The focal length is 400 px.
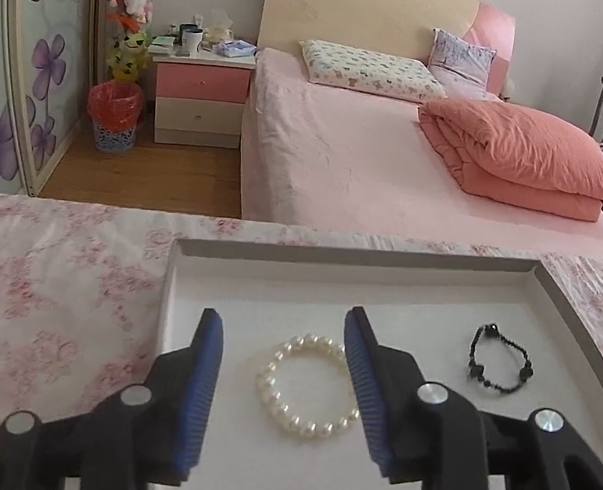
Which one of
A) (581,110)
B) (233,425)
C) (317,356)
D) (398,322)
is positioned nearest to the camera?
(233,425)

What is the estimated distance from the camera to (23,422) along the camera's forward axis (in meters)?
0.061

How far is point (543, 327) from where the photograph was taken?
308mm

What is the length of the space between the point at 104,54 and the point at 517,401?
2144 mm

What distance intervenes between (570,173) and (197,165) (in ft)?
4.971

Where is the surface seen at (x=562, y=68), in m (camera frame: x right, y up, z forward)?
(1.856, 1.199, 2.164)

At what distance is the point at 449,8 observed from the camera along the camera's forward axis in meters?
1.805

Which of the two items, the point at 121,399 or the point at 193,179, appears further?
the point at 193,179

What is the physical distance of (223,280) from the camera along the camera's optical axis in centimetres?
27.2

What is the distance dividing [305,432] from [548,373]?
20.9 cm

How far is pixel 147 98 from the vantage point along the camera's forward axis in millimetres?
1791

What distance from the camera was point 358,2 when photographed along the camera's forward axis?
175.5 cm

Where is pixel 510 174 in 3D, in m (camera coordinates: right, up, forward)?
(0.624, 0.201, 1.061)

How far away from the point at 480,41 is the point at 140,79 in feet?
6.170

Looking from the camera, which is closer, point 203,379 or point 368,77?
point 203,379

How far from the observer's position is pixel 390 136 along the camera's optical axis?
4.380ft

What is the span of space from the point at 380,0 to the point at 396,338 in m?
2.019

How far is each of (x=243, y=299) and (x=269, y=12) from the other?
1881 mm

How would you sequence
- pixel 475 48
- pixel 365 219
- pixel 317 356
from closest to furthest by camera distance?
pixel 317 356
pixel 365 219
pixel 475 48

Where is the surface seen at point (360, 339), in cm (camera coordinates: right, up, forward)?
(1.6, -2.5, 10.3)

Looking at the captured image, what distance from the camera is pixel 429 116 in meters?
1.433

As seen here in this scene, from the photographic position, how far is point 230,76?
5.438 ft

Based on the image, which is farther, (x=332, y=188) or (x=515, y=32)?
(x=515, y=32)
